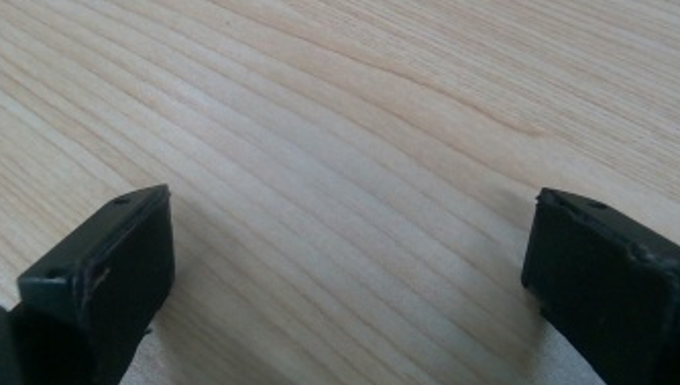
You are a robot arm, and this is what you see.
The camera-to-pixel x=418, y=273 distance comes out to 10.4 cm.
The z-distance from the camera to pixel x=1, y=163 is 11.1 cm.
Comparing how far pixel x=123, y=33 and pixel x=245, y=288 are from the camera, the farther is pixel x=123, y=33.
